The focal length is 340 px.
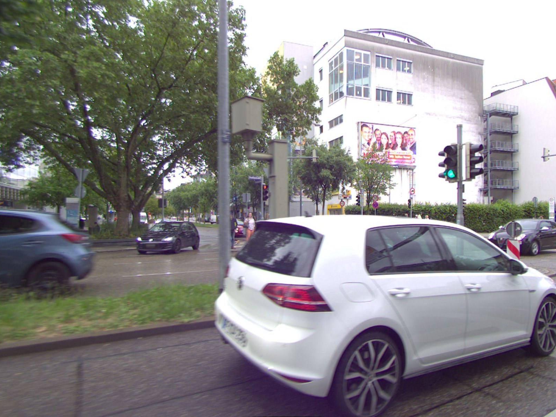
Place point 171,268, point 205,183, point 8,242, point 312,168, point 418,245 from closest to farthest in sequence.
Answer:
point 418,245, point 8,242, point 171,268, point 312,168, point 205,183

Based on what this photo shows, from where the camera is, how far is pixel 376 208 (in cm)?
3752

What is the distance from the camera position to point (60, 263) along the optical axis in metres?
5.93

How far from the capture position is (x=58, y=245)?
5954 millimetres

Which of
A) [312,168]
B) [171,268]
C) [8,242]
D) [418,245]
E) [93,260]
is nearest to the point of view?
[418,245]

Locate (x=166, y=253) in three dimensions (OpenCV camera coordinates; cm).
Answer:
(-456, 179, 1414)

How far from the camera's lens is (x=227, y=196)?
5.34 meters

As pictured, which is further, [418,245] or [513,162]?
[513,162]

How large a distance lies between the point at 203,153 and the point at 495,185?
45.3 meters

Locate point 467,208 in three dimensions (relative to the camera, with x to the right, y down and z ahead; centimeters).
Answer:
(1793, 1, 3184)

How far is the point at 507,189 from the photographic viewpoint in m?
56.1

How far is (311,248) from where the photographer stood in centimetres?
246

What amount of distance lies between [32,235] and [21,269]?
56 centimetres

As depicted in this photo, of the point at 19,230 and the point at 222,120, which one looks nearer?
the point at 222,120

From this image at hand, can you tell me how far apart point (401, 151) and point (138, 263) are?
44.1 meters

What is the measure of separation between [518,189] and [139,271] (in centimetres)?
6241

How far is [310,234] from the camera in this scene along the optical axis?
2544 mm

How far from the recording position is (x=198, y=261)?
451 inches

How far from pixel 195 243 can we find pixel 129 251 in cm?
349

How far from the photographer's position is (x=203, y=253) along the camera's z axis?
47.4ft

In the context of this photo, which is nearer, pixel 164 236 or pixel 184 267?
pixel 184 267

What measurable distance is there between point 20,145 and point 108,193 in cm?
1390

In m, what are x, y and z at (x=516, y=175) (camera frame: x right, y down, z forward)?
(38.90, -5.14, 54.66)
